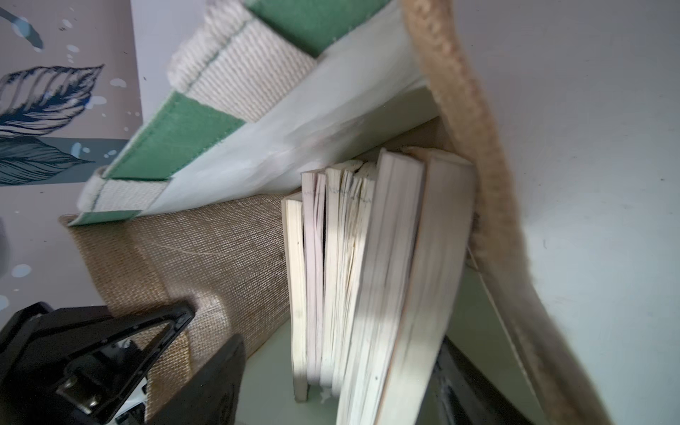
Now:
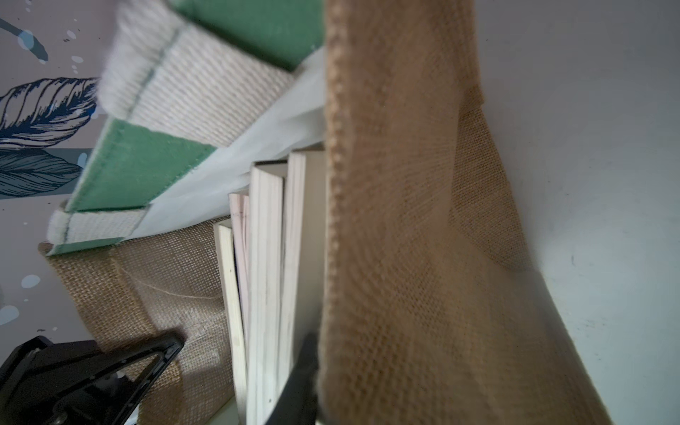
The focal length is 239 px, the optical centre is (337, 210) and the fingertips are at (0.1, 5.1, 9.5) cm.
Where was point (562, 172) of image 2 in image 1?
[536, 165]
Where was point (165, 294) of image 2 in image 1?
[177, 263]
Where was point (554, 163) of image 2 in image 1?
[529, 157]
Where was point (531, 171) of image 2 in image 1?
[509, 164]
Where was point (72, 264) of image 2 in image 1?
[90, 233]
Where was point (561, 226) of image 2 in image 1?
[534, 213]
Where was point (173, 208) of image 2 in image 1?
[189, 184]
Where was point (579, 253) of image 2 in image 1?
[550, 238]
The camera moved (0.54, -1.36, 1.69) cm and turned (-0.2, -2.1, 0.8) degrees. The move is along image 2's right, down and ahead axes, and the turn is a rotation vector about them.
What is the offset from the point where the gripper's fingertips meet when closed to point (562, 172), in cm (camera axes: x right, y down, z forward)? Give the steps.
Match in image 1: (536, 165)
Lens distortion: small
With the camera's turn undone = (536, 165) rotated by (0.2, 2.1, -0.8) degrees = (551, 160)
Parallax in y = 160 - 172 = -12 px
Pixels from centre = 160 - 210 = -50 px
Depth = (focal length × move down - pixels from centre × move ahead) / parallax = (239 × (-1.36) - (-50) × 1.69) / (-12) = (-325.04 - (-84.5)) / (-12) = -240.54 / (-12) = 20.0 cm
Right of the camera ≈ 18.9 cm
Down from the camera ≈ -3.0 cm
From the fingertips = (right, down, depth) - fingertips = (18.9, -3.0, 20.0) - (0.1, 5.1, 9.5) = (18.8, -8.1, 10.5) cm
Would closing now pinch that exact spot? no
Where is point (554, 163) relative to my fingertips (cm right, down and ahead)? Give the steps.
Match in image 1: (529, 157)
Lens distortion: small
With the camera's turn undone = (529, 157) rotated by (0.2, 2.1, -0.8) degrees = (543, 152)
Parallax in x = 543 - 554 = -11 px
Pixels from centre = 543 - 337 = 206 px
Depth = (focal length × move right - pixels from centre × move ahead) / parallax = (239 × 0.54 - 206 × 1.69) / (-11) = (129.06 - 348.14) / (-11) = -219.08 / (-11) = 19.9 cm
Right of the camera ≈ 18.1 cm
Down from the camera ≈ -3.6 cm
From the fingertips = (right, down, depth) - fingertips = (18.1, -3.6, 19.9) - (0.1, 5.1, 9.5) = (18.0, -8.7, 10.4) cm
Would closing now pinch that exact spot? no
